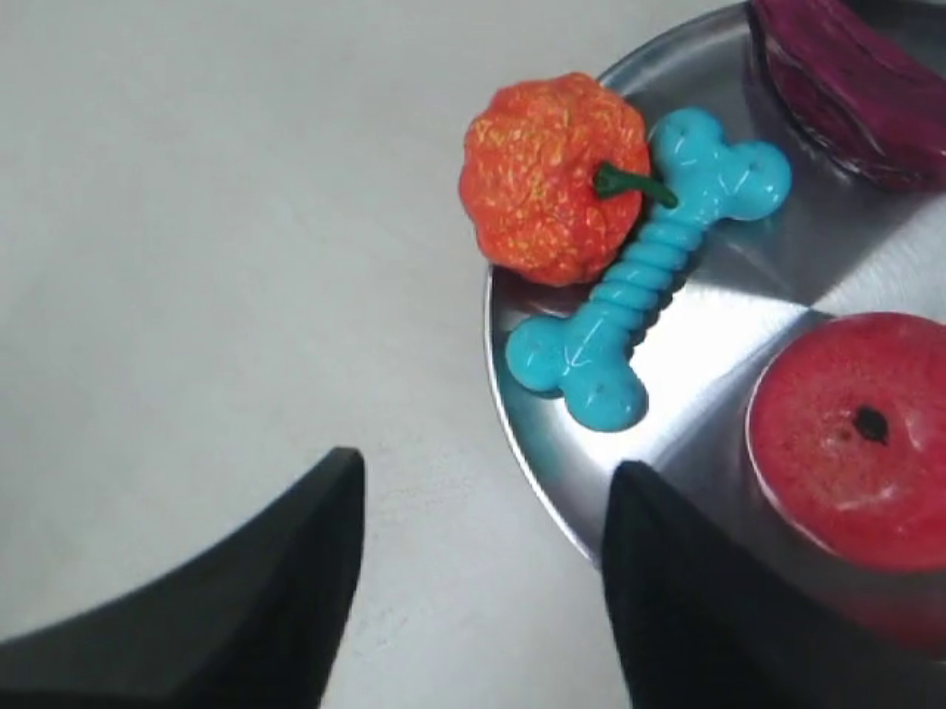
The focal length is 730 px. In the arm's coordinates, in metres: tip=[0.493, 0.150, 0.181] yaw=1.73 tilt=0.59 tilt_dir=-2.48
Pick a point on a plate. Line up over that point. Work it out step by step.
Plate: at (739, 316)
Going straight down, the gripper lands at: (600, 479)
Gap right in the picture ≈ 0.054 m
Gap up in the picture ≈ 0.063 m
Picture right, in the arm's axes = (cos(yaw), sin(yaw)) = (cos(1.73), sin(1.73)) = (-0.159, 0.987)
Picture up, in the arm's axes = (-sin(yaw), cos(yaw)) = (-0.987, -0.159)
Move = gap right × picture right + gap up × picture up = 0.054 × (-0.159, 0.987) + 0.063 × (-0.987, -0.159) = (-0.071, 0.043) m
New position = tip + move = (0.493, 0.150) + (-0.071, 0.043) = (0.422, 0.193) m
Length of the move = √((-0.071)² + 0.043²) = 0.083 m
Lined up already (within 0.02 m)? 0.083 ≥ 0.02, so no
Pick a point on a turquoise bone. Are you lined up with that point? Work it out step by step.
Turquoise bone: at (643, 273)
Going straight down, the gripper lands at: (600, 479)
Gap right in the picture ≈ 0.019 m
Gap up in the picture ≈ 0.076 m
Picture right, in the arm's axes = (cos(yaw), sin(yaw)) = (cos(1.73), sin(1.73)) = (-0.159, 0.987)
Picture up, in the arm's axes = (-sin(yaw), cos(yaw)) = (-0.987, -0.159)
Move = gap right × picture right + gap up × picture up = 0.019 × (-0.159, 0.987) + 0.076 × (-0.987, -0.159) = (-0.078, 0.007) m
New position = tip + move = (0.493, 0.150) + (-0.078, 0.007) = (0.415, 0.157) m
Length of the move = √((-0.078)² + 0.007²) = 0.078 m
Lined up (within 0.02 m)? 0.078 ≥ 0.02, so no
